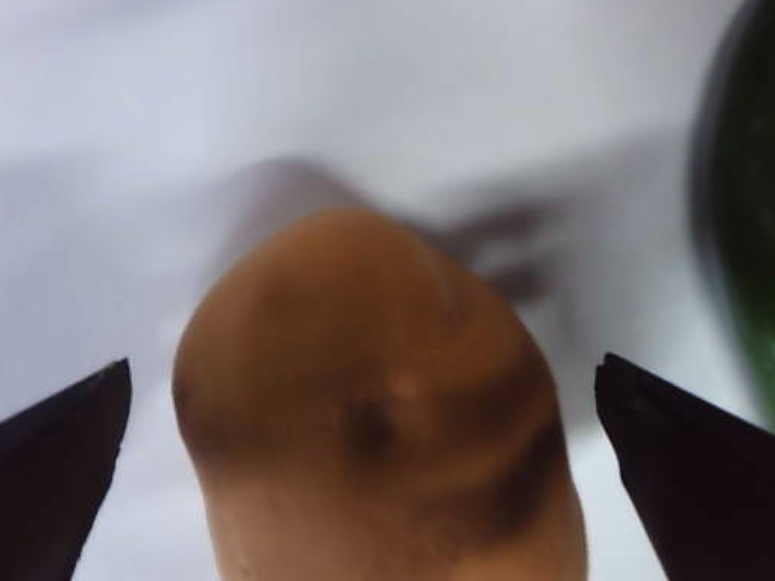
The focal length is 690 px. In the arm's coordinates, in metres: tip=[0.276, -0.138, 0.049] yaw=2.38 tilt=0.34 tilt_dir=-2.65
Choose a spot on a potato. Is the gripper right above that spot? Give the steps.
Potato: at (379, 408)
Spot straight below the gripper: (366, 381)
Error right in the image ≈ -0.002 m
Error up in the image ≈ 0.004 m
Image right, in the arm's axes = (cos(yaw), sin(yaw)) = (cos(2.38), sin(2.38)) = (-0.724, 0.690)
Image up, in the arm's axes = (-sin(yaw), cos(yaw)) = (-0.690, -0.724)
Move = error right · image right + error up · image up = -0.002 · (-0.724, 0.690) + 0.004 · (-0.690, -0.724) = (-0.001, -0.004) m
Target = tip + move = (0.276, -0.138) + (-0.001, -0.004) = (0.275, -0.142) m
Distance to move = √((-0.001)² + (-0.004)²) = 0.004 m
Lined up (within 0.02 m)? 0.004 < 0.02, so yes
